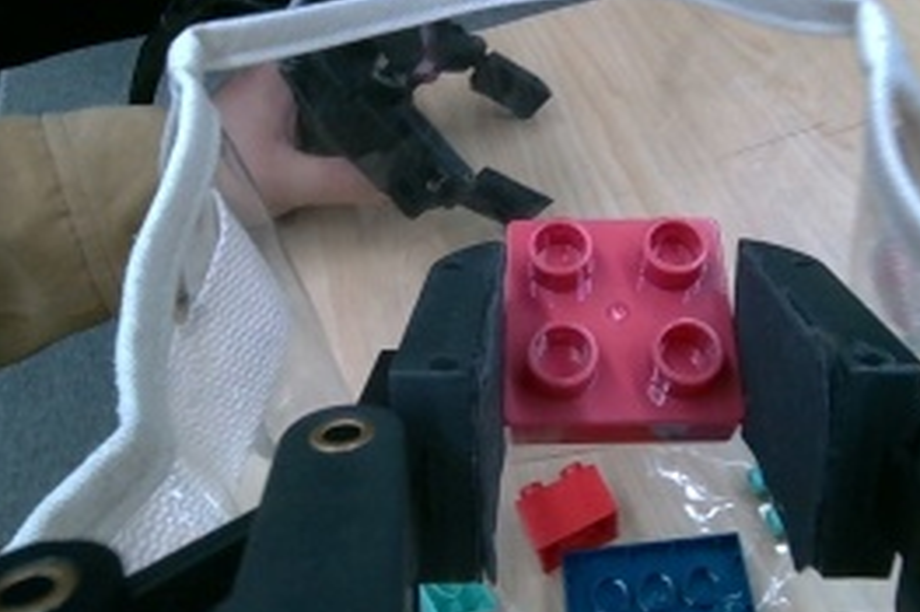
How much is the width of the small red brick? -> 3.4 centimeters
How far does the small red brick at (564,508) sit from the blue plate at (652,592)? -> 4.2 centimeters
